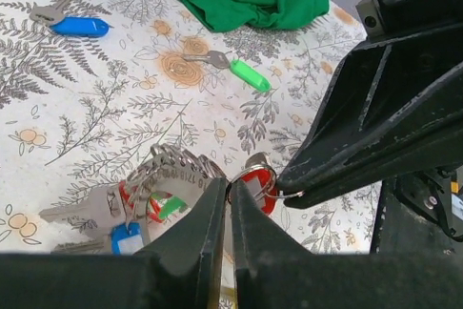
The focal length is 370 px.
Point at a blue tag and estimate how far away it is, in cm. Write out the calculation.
Location: (126, 240)
Endpoints: (111, 238), (141, 238)
Apparent span = 141 - 111 = 30 px
Physical span ≈ 1.6 cm
Distance = focal length × physical span / apparent span = 370 × 1.6 / 30 = 19.7 cm
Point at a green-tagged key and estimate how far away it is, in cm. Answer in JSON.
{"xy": [240, 69], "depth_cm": 38.4}
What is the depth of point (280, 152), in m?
0.346
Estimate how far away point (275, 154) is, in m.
0.340
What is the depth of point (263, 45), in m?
0.439
